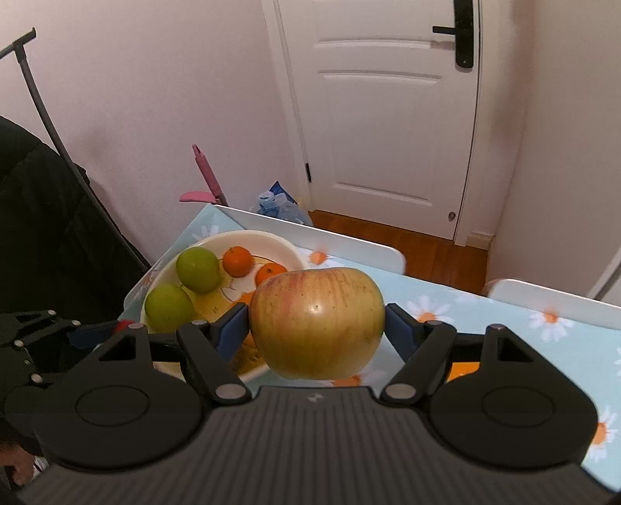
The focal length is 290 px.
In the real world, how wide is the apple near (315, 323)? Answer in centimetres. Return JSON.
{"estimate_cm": 6}

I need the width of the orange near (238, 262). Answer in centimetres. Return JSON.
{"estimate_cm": 4}

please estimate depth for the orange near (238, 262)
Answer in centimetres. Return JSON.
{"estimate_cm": 32}

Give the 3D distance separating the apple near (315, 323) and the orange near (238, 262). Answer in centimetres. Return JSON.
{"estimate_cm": 23}

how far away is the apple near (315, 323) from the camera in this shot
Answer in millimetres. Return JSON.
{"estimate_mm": 108}

